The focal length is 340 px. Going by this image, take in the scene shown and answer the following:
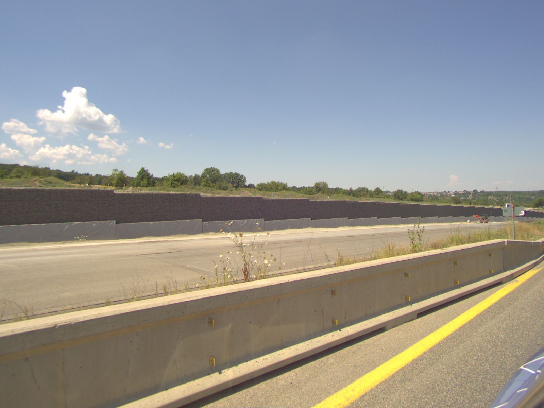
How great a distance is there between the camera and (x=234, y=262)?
18155 mm

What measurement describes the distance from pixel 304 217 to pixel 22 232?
118 feet

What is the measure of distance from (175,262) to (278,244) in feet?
36.0

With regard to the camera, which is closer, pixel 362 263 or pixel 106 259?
pixel 362 263

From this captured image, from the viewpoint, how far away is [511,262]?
724cm

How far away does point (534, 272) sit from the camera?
7.62 meters

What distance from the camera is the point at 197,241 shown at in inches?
1150

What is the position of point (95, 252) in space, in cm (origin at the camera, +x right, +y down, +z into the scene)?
(-1152, 306, 2169)

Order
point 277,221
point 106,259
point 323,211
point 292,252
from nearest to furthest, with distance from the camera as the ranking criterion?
point 106,259
point 292,252
point 277,221
point 323,211

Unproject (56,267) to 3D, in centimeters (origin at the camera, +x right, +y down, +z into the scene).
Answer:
(-1043, 296, 1601)

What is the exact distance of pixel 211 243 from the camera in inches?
1093

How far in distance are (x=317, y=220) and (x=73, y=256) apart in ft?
129

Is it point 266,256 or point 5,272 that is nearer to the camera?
point 5,272

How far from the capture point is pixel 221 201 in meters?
42.1

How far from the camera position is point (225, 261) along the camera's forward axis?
60.4 ft

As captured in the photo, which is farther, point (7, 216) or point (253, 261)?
point (7, 216)

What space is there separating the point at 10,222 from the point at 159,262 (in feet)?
61.7

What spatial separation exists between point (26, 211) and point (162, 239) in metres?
11.6

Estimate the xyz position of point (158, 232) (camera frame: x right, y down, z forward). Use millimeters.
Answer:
(-12261, 2968, 36084)

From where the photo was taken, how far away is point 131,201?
3441cm

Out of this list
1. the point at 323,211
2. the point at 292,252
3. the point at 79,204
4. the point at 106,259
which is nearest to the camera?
the point at 106,259

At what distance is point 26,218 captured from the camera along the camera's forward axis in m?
28.3

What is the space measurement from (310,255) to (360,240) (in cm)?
1166
